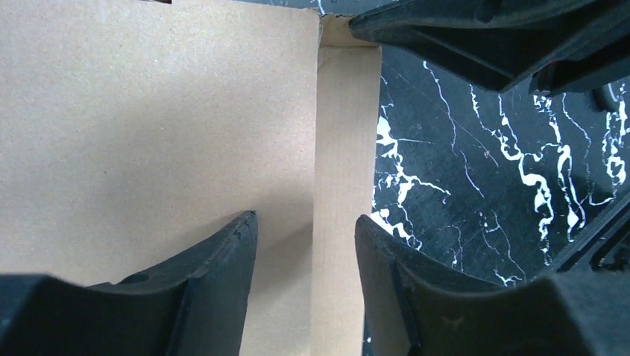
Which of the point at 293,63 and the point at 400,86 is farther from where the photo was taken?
the point at 400,86

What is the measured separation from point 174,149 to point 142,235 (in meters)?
0.04

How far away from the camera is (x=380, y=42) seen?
0.521 feet

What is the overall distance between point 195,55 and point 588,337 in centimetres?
13.4

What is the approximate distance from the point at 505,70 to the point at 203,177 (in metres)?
0.13

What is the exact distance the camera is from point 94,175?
0.12 metres

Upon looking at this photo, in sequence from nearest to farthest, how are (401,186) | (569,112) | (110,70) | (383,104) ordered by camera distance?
(110,70) → (383,104) → (401,186) → (569,112)

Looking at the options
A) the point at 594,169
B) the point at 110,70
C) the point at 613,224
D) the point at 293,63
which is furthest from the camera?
the point at 613,224

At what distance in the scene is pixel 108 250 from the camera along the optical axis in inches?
4.97

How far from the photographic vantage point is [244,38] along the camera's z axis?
0.429 ft

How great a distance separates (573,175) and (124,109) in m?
0.40

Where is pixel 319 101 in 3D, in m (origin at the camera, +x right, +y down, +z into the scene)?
(0.003, -0.049, 0.209)

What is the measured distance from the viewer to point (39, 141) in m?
0.11

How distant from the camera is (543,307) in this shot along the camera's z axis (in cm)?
3.7

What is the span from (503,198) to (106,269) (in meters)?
0.31

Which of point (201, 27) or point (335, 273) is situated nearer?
point (201, 27)

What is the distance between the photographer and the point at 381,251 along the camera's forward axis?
100mm

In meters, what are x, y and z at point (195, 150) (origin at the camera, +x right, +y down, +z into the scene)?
(-0.049, -0.011, 0.132)

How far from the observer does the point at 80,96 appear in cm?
11.3

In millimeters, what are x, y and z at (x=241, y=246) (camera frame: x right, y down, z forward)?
(-27, 26, 120)

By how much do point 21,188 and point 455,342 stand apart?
0.14 meters

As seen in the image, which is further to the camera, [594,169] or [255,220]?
[594,169]

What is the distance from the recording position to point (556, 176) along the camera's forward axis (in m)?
0.32
